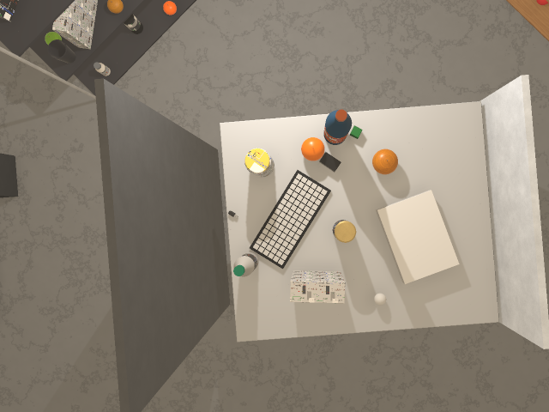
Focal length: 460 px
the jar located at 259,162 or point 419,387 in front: the jar located at 259,162
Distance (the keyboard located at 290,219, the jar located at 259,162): 0.23 m
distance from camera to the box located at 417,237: 1.44 m
